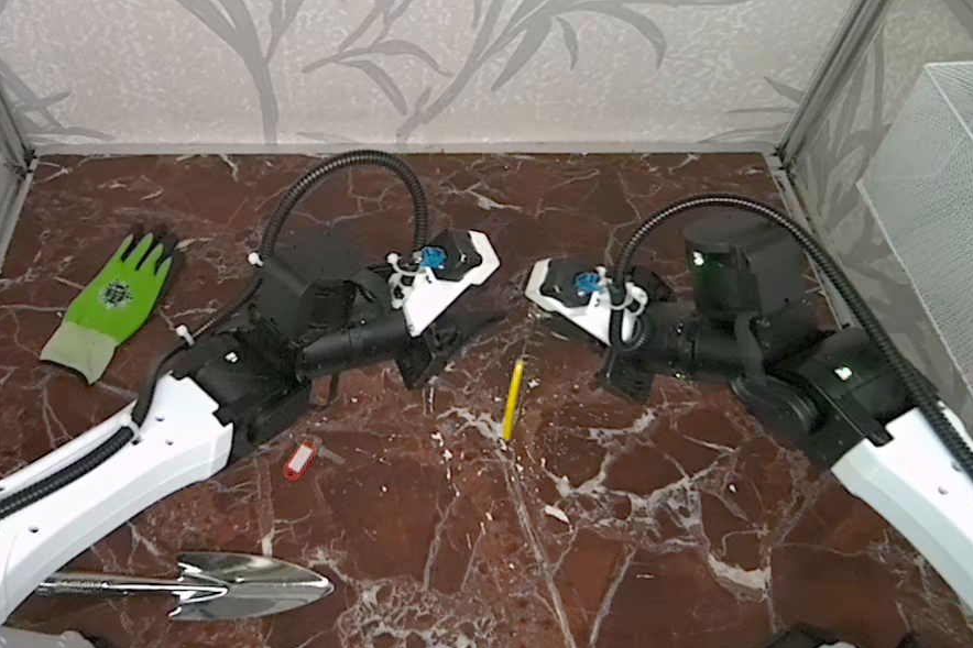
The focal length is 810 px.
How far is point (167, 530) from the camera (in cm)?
87.9
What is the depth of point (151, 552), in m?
0.860
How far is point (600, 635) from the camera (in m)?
0.809
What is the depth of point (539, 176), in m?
1.214
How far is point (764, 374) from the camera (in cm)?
52.9
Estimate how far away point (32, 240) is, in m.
1.138
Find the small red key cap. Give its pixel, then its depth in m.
(306, 454), 0.926 m
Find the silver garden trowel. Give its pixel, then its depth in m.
(204, 586), 0.837 m
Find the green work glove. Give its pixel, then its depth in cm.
(117, 303), 104.8 cm
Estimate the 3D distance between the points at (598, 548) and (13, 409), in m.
0.688
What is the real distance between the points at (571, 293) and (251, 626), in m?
0.496
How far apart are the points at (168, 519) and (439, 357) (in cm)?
43.2
